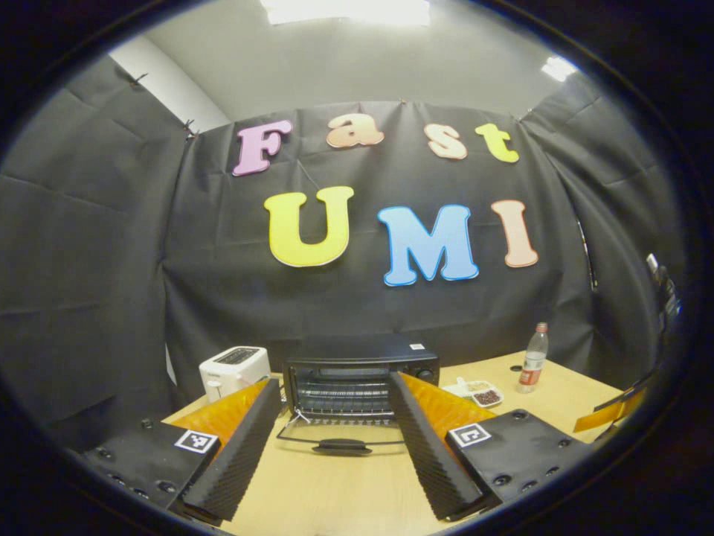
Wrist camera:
Comparing pixel 195,339 and pixel 280,101, the more distant object is pixel 280,101.
Along the camera's viewing axis, pixel 185,202 is 88.0 cm out.
The distance between the lens and pixel 269,178 is 89.7 cm.
